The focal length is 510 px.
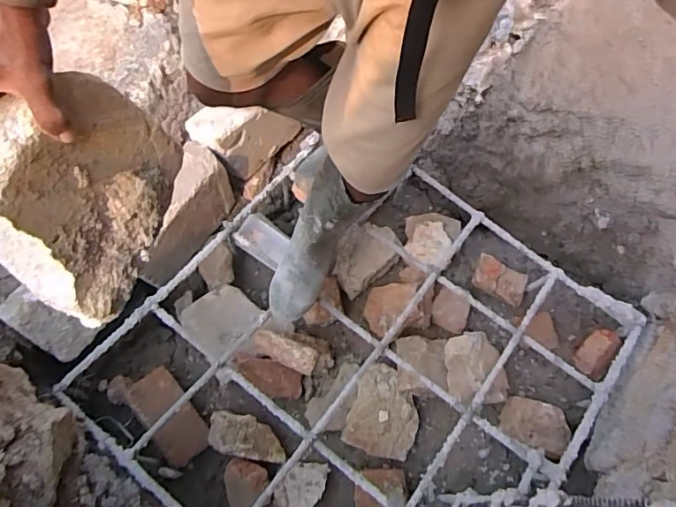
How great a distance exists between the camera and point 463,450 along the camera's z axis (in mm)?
1175

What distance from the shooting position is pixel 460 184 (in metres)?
1.312

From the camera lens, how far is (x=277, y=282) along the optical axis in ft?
3.531

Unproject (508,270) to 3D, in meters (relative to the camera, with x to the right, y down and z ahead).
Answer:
(0.439, 0.044, 1.303)

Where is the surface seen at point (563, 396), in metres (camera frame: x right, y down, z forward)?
(0.555, 0.352, 1.247)

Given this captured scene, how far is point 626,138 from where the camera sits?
1209mm

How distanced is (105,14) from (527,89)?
1.014m

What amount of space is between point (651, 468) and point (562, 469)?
0.156 metres

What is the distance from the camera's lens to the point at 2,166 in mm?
439

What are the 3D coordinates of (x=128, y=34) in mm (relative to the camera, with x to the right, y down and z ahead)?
(-484, -506, 1171)

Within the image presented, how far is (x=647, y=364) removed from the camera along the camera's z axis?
1.109 metres

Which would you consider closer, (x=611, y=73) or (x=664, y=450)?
(x=664, y=450)

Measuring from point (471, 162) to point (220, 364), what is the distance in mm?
781

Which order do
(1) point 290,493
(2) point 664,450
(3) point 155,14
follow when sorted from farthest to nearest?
1. (3) point 155,14
2. (1) point 290,493
3. (2) point 664,450

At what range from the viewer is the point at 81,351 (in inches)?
40.76

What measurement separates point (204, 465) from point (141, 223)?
79.6cm

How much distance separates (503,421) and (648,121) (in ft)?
2.630

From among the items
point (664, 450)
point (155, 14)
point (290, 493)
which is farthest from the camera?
point (155, 14)

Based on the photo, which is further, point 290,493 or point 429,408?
point 429,408

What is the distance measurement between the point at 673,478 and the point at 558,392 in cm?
40.1

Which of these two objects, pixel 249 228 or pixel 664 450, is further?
pixel 249 228

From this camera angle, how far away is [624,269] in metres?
1.249

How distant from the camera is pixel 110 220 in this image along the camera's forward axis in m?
0.541
